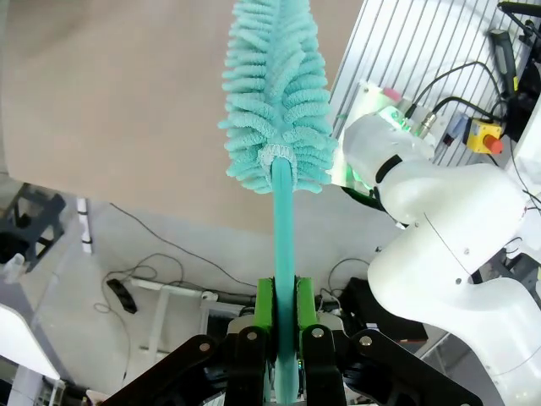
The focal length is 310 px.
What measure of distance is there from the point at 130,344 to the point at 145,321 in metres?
0.504

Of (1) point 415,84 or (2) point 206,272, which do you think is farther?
(2) point 206,272

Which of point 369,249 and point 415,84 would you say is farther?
point 369,249

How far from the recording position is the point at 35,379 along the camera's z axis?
2564 millimetres

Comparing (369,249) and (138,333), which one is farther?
(138,333)

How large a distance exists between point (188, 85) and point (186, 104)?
32mm

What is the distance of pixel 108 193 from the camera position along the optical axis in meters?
0.524

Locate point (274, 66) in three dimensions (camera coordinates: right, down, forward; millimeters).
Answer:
(0, -79, 159)

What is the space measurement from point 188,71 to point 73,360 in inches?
146.76

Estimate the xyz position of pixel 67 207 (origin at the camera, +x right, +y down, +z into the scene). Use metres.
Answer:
(-1.240, -0.007, 1.540)

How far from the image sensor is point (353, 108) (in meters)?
0.598

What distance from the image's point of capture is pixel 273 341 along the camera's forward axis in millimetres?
118

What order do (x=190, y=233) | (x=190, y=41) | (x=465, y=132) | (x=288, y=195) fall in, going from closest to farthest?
(x=288, y=195)
(x=190, y=41)
(x=465, y=132)
(x=190, y=233)

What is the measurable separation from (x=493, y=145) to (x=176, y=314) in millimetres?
2166

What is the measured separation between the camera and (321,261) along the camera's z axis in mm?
1846

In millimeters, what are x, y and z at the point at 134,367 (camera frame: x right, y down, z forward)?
(-1472, 1666, 2690)

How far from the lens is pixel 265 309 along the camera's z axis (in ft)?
0.401

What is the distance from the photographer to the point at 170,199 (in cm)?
54.2

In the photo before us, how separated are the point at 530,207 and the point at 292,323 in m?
0.834

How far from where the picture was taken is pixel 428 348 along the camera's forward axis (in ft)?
9.385

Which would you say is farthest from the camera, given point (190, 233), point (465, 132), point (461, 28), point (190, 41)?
point (190, 233)

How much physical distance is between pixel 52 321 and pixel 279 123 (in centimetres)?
317.1

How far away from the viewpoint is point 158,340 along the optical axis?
1678mm
